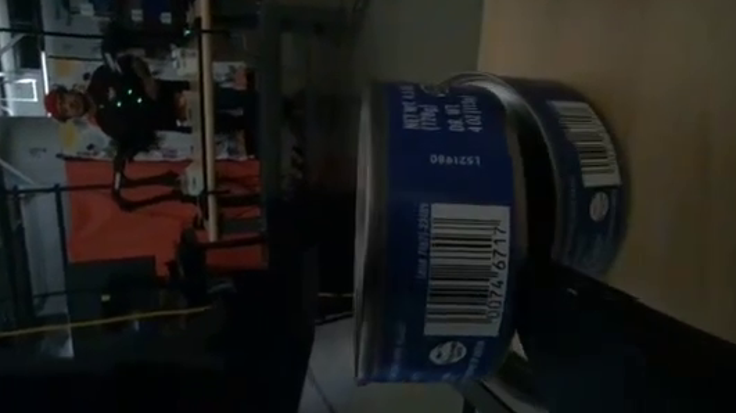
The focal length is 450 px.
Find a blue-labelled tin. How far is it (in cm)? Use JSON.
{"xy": [442, 215], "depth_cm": 9.3}
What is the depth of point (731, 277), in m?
0.112
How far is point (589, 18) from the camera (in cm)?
14.4
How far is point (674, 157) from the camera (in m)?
0.123
